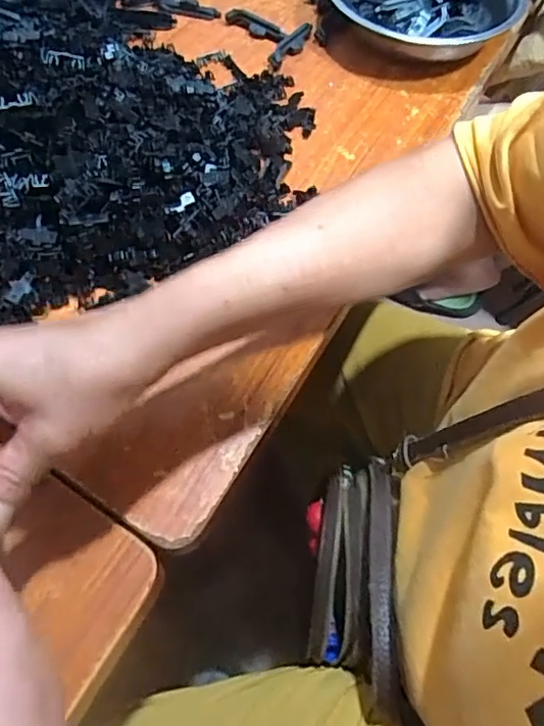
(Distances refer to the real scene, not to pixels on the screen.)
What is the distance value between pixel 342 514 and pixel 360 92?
382mm

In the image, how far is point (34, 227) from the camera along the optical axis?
0.437 metres

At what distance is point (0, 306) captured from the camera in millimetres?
432

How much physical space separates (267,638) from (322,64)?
73.4 cm

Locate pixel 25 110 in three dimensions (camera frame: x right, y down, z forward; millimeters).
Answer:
(-180, -188, 413)

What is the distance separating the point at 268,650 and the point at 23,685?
694mm

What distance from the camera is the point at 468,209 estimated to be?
0.325m

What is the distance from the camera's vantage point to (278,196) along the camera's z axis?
476 mm

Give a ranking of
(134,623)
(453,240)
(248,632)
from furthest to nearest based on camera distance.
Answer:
(248,632) → (134,623) → (453,240)

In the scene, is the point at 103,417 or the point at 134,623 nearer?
the point at 103,417

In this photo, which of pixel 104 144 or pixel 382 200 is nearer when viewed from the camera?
pixel 382 200

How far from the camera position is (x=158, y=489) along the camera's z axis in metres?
0.396

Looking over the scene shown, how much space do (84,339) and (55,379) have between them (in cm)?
2.2

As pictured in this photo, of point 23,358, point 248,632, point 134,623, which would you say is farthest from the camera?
point 248,632

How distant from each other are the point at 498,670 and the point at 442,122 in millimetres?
437

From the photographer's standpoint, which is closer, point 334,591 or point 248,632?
point 334,591

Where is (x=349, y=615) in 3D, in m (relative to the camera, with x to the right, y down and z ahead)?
(0.060, 0.170, 0.486)

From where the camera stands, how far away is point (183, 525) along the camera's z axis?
15.31 inches

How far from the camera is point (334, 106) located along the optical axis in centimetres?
53.1

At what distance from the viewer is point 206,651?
0.882 meters

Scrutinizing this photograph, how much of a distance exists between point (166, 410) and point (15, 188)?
0.639 feet

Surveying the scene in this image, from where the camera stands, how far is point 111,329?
0.983ft

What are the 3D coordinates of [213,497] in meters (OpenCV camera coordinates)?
(-0.033, 0.073, 0.397)
